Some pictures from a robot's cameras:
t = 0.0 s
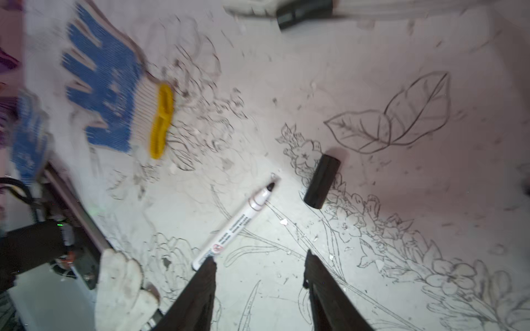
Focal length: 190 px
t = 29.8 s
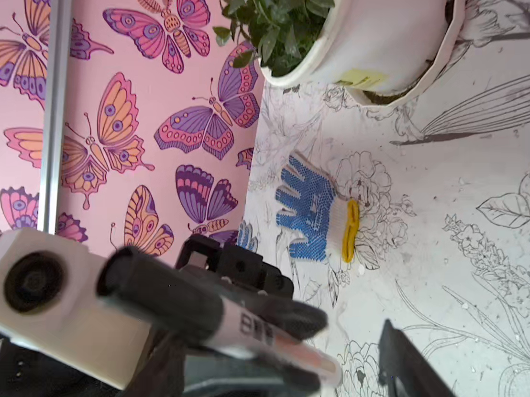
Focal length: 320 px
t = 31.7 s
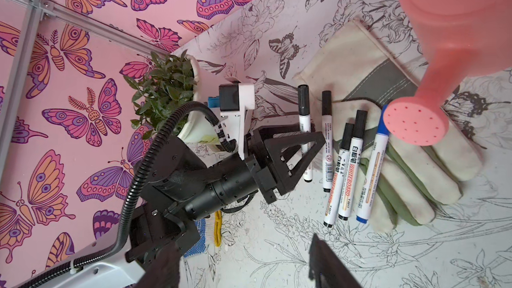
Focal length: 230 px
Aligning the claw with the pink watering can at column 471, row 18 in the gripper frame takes 16.4 cm right and 7.9 cm up.
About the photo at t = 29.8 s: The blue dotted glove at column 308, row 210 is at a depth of 49.4 cm.
